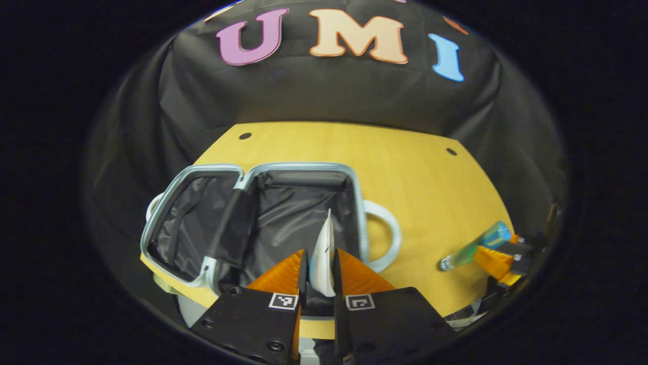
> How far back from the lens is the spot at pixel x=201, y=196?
12.6 inches
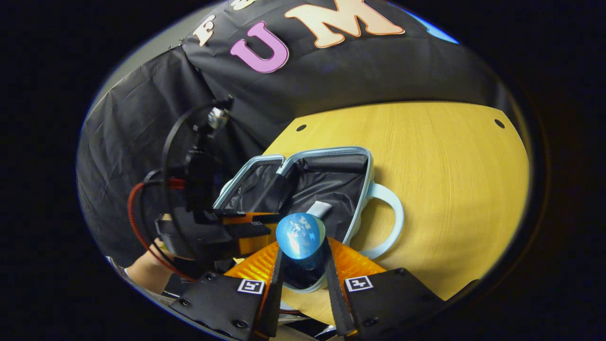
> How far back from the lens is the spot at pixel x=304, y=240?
4.0 inches
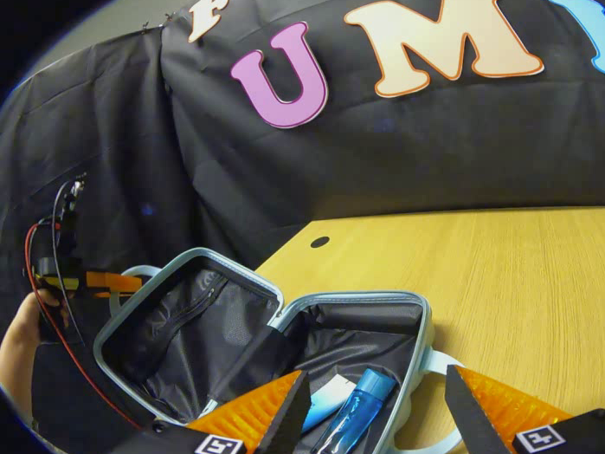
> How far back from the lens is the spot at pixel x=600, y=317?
7.2 inches
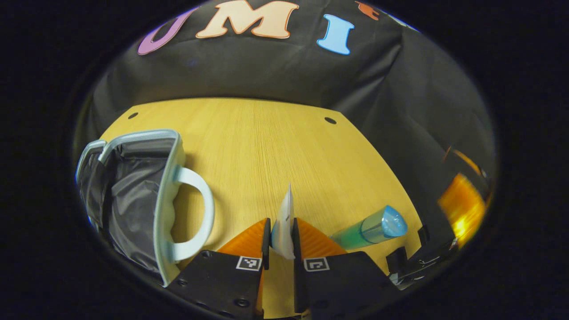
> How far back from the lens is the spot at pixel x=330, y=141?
16.4 inches
